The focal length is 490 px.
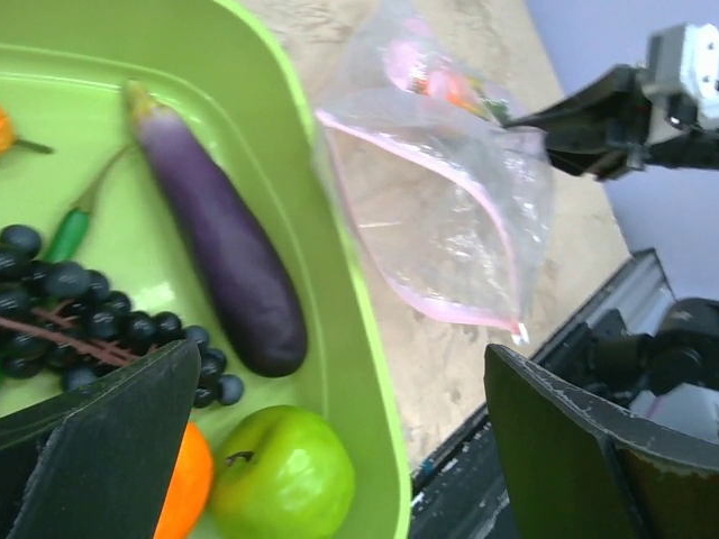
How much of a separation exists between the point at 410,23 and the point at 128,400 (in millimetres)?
508

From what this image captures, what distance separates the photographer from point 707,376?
1.470ft

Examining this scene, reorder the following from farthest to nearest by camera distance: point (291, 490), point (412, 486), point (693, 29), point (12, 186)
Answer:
point (412, 486) > point (693, 29) > point (12, 186) > point (291, 490)

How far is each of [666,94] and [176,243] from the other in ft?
1.09

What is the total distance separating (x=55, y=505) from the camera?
0.262 ft

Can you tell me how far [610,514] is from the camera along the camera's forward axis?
0.235ft

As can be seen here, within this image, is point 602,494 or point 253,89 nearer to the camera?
point 602,494

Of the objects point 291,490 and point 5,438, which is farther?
point 291,490

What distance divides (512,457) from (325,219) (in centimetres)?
20.0

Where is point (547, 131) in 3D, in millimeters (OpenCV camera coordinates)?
(158, -115, 405)

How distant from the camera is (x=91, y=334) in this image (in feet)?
0.79

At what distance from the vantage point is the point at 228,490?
241 millimetres

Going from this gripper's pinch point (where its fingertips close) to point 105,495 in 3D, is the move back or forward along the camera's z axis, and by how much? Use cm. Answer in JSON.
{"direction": "back", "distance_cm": 5.3}

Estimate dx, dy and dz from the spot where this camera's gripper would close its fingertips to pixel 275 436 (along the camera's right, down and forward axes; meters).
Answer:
(-0.038, 0.062, 0.106)

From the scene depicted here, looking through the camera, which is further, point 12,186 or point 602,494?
point 12,186

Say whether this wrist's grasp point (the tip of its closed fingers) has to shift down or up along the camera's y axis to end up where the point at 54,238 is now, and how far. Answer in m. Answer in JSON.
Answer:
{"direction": "up", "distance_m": 0.042}

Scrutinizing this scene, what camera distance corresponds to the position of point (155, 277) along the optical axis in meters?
0.29

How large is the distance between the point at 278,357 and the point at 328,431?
0.05m

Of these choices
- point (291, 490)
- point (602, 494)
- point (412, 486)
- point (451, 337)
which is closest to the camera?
point (602, 494)

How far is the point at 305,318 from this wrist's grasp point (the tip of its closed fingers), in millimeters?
168

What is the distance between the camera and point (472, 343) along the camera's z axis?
45.6 cm

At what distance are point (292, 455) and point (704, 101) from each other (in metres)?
0.33

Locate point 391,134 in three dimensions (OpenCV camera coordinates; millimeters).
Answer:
(17, -73, 262)

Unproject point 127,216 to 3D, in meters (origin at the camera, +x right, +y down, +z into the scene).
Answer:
(-0.140, -0.032, 0.292)

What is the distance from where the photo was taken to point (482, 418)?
440mm

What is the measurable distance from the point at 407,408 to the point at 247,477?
0.18 metres

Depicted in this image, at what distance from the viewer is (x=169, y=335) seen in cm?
26.9
